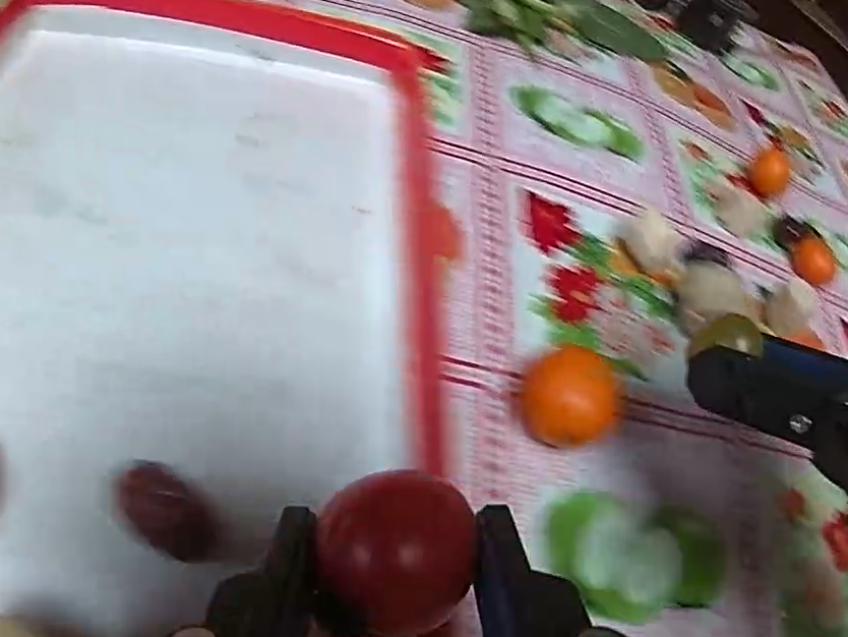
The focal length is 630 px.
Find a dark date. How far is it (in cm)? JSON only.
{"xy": [168, 525], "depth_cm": 14.4}
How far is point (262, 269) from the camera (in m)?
0.214
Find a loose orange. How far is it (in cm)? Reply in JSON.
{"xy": [569, 393], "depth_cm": 19.5}
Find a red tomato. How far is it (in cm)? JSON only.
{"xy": [397, 553], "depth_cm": 9.7}
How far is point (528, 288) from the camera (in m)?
0.252
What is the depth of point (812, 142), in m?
0.469
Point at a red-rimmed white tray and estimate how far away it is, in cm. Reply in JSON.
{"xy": [417, 230], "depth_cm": 21.9}
